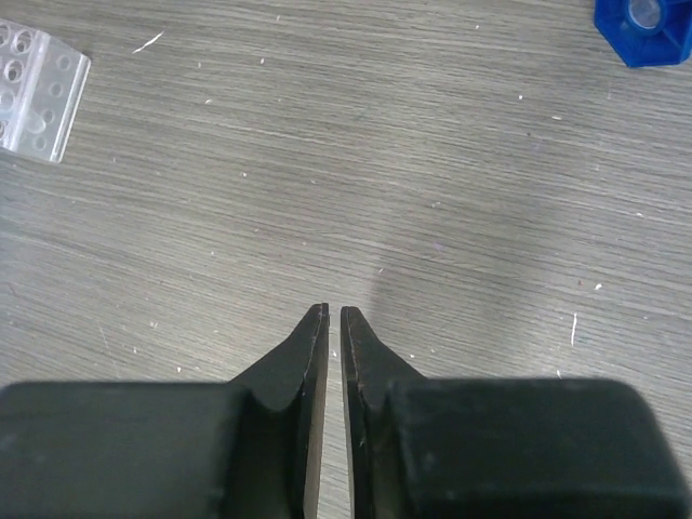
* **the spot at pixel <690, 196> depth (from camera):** 20.8 cm.
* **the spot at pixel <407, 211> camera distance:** 24.0 cm.
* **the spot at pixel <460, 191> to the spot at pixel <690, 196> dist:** 11.0 cm.
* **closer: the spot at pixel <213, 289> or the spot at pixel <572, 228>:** The spot at pixel <572, 228>.
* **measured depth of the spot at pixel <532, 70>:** 22.4 cm.
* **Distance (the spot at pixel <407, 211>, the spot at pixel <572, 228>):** 8.7 cm.
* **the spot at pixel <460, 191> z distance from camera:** 23.3 cm.
